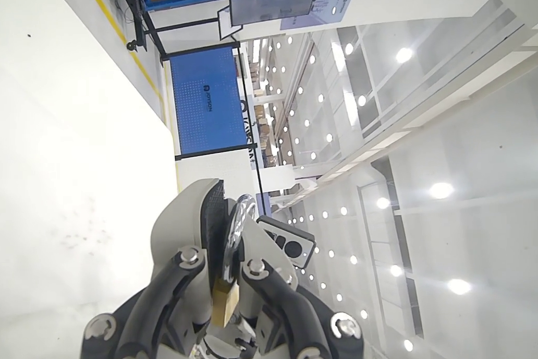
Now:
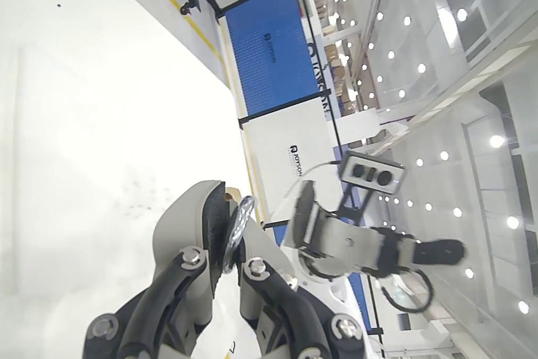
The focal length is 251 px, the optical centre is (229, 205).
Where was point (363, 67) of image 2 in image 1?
[284, 128]
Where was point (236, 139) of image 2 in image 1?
[171, 174]
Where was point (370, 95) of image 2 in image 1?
[289, 153]
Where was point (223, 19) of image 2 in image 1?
[168, 62]
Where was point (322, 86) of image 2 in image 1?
[250, 139]
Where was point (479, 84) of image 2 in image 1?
[371, 156]
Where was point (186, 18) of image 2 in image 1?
[132, 53]
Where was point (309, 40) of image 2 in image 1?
[242, 98]
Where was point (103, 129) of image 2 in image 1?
[52, 156]
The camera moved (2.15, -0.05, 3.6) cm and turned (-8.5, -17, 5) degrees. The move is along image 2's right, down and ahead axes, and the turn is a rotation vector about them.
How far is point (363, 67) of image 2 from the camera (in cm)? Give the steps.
In image 1: (284, 128)
Lens distortion: small
Without the rotation = (284, 128) rotated by (8.5, 17, -5) degrees = (367, 63)
Parallax in x = 367 - 363 = 4 px, too small to triangulate
Depth ~ 551.1 cm
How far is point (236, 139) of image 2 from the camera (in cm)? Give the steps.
In image 1: (171, 174)
Lens distortion: small
Without the rotation = (171, 174) rotated by (8.5, 17, -5) degrees = (242, 138)
Parallax in x = 242 - 236 = 6 px, too small to triangulate
Depth ~ 70.8 cm
